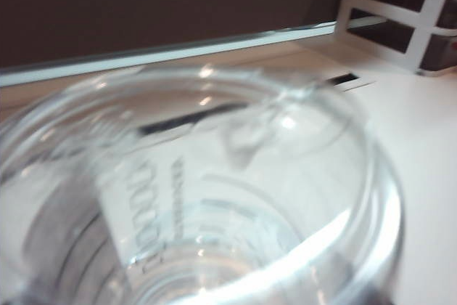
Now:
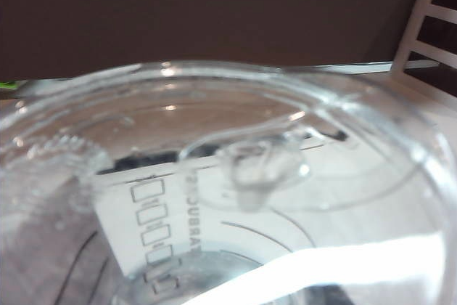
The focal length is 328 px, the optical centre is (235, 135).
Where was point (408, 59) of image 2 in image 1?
[350, 17]
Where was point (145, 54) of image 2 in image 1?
[50, 35]
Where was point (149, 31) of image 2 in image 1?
[48, 10]
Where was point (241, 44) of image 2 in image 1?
[162, 16]
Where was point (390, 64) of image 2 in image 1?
[333, 25]
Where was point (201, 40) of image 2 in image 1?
[113, 15]
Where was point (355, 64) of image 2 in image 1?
[297, 29]
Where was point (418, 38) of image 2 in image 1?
out of view
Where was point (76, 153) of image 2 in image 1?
out of view
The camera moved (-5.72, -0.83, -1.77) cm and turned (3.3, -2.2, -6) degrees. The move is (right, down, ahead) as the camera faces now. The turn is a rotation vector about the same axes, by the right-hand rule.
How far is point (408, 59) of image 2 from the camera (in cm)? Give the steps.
Same point in image 1: (350, 17)
Lens distortion: small
Corrected for the turn = (350, 17) rotated by (-3.3, 2.2, 6) degrees = (373, 49)
Parallax in x = 373 - 408 = -35 px
Pixels from centre = 373 - 235 = 138 px
Depth = (focal length * move right - pixels from centre * move ahead) / parallax = (328 * (-5.72) - 138 * (-1.77)) / (-35) = (-1876.16 - (-244.26)) / (-35) = -1631.9 / (-35) = 46.6 cm
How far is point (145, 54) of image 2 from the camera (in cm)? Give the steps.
Same point in image 1: (50, 35)
Lens distortion: small
Corrected for the turn = (50, 35) rotated by (-3.3, 2.2, 6) degrees = (79, 40)
Parallax in x = 79 - 145 = -66 px
Pixels from centre = 79 - 235 = -156 px
Depth = (focal length * move right - pixels from centre * move ahead) / parallax = (328 * (-5.72) - (-156) * (-1.77)) / (-66) = (-1876.16 - 276.12) / (-66) = -2152.28 / (-66) = 32.6 cm
